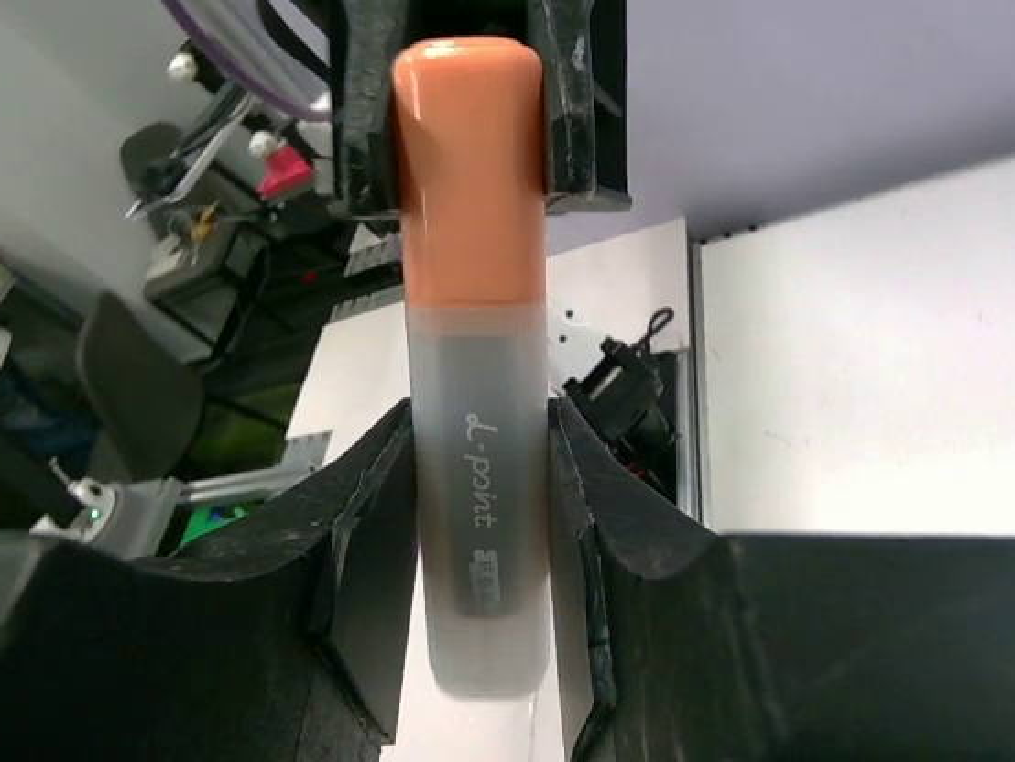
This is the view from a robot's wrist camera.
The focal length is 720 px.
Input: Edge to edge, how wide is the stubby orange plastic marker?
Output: 2.3 centimeters
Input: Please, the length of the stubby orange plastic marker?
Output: 12.0 centimeters
